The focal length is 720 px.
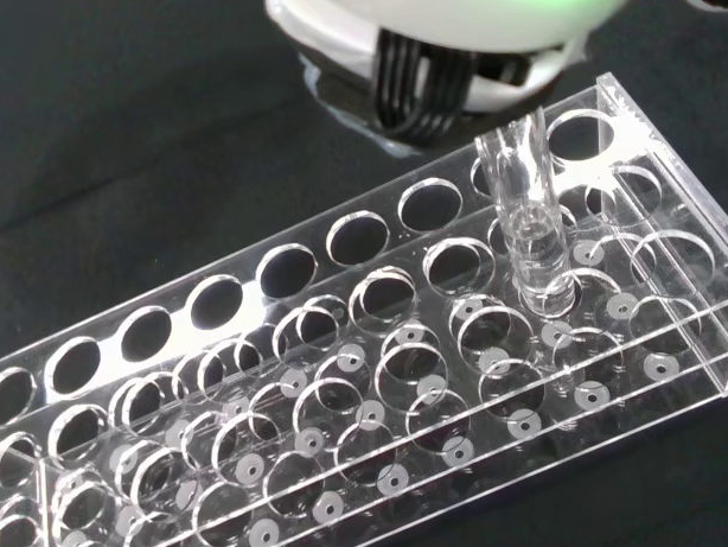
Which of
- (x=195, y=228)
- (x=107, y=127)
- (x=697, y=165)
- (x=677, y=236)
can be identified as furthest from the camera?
(x=107, y=127)

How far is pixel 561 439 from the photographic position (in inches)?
9.50

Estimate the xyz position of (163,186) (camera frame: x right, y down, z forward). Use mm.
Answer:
(-100, -43, 362)

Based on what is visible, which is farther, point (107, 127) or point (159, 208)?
point (107, 127)

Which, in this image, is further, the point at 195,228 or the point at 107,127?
the point at 107,127

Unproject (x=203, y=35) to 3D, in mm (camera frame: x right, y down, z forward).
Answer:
(-92, -137, 417)

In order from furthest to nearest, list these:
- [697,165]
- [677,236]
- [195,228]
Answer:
1. [195,228]
2. [697,165]
3. [677,236]

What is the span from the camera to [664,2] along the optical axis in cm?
32.8

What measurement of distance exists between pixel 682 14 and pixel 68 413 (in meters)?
0.296

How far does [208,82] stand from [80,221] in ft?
0.330

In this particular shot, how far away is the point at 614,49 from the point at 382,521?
8.84 inches

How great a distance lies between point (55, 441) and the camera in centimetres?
23.8

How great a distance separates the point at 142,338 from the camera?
0.236 meters

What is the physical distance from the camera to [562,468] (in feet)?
0.779

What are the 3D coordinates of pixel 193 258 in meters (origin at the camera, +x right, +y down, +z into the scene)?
(-0.078, -0.007, 0.332)

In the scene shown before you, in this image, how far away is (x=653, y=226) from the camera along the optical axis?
20.9cm

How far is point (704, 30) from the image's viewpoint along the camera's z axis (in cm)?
31.3

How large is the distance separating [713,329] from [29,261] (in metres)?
0.307

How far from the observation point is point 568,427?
9.52 inches

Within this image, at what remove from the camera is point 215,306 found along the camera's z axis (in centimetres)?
23.8

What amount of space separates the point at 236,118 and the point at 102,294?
111mm

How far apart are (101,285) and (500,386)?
0.207m

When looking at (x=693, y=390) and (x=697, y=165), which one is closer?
(x=693, y=390)
